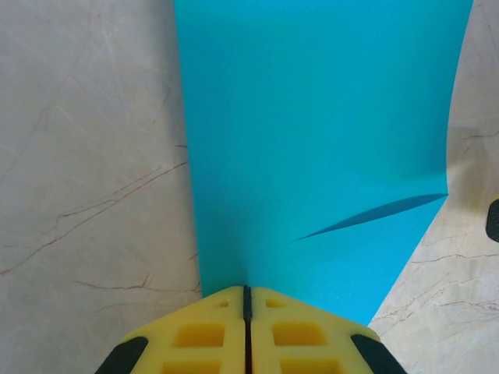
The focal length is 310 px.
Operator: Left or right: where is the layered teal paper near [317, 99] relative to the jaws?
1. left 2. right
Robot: 2
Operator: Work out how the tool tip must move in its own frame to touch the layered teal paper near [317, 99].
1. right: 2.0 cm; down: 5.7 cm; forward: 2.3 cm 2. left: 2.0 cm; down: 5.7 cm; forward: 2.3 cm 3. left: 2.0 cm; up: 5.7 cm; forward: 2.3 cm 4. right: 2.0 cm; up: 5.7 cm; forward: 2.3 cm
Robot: 4
